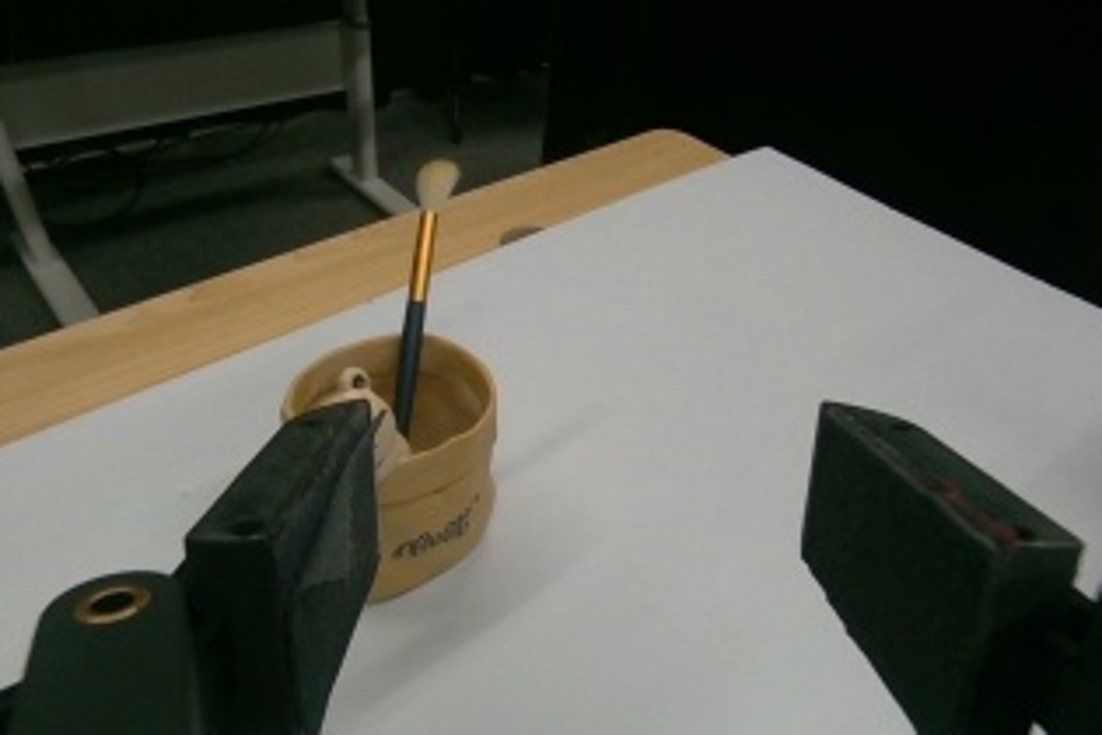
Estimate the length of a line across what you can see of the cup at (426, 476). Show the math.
Real span ≈ 9.3 cm
Opposite edges: (360, 344), (465, 554)
Span in pixels = √((465 - 360)² + (554 - 344)²) = 235 px
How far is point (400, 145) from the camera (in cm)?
207.9
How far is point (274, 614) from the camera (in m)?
0.069
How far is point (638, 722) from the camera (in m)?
0.278
